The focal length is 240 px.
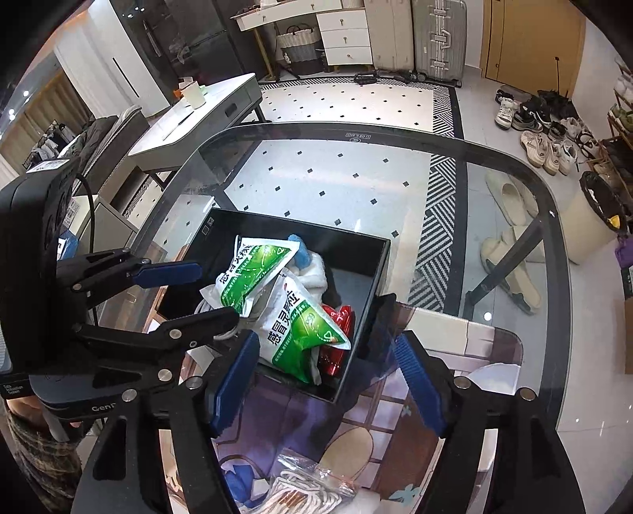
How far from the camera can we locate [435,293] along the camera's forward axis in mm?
651

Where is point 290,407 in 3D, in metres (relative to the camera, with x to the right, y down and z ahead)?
(-0.035, 0.124, 0.200)

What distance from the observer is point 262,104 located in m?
1.340

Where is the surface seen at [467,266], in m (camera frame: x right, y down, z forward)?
(0.427, -0.024, 0.663)

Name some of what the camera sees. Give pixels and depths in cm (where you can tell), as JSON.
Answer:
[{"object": "red packet", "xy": [334, 361], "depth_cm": 19.3}, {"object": "black box", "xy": [379, 261]}, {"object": "printed mat", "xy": [356, 430], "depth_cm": 18.2}]

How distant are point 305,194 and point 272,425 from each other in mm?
824

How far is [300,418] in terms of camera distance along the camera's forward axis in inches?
7.65

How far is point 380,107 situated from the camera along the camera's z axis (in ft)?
3.532

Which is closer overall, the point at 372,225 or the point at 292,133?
the point at 292,133

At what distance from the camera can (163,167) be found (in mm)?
873

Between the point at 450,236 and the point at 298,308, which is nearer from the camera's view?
the point at 298,308

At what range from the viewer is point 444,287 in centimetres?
65.2

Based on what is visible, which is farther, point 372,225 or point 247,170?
point 247,170

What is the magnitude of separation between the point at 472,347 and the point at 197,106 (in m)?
1.265

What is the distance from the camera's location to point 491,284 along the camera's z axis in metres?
0.469

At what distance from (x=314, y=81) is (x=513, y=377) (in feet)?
6.497

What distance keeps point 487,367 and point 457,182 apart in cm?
82.5

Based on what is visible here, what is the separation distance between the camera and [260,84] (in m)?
1.579
